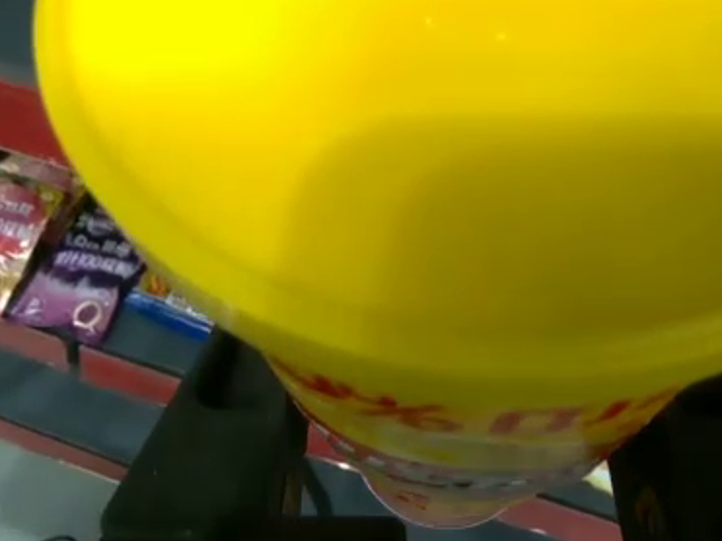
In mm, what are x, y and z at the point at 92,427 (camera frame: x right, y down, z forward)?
(-437, 256, 1082)

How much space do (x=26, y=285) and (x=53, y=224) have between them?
7.6 centimetres

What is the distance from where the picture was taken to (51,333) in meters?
0.721

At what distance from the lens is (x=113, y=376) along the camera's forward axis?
2.389ft

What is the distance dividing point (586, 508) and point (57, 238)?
2.157 ft

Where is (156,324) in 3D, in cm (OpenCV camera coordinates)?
(-22.3, 5.9, 72.0)

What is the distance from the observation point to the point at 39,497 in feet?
3.620

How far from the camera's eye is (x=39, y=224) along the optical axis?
75.8 cm

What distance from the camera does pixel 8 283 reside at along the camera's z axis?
74.5 cm

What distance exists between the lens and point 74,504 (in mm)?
1096

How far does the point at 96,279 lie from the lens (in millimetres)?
740

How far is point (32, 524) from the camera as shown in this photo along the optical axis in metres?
1.088

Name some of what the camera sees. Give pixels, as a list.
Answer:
- held can [493, 144]
